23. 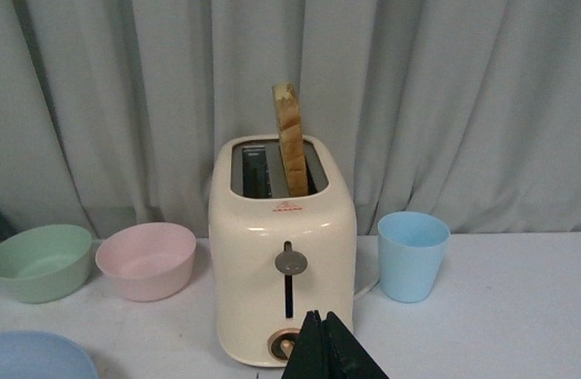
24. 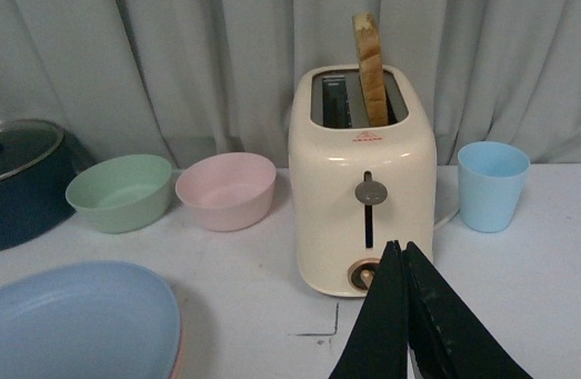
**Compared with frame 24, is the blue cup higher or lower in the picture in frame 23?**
lower

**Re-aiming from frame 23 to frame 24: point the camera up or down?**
down

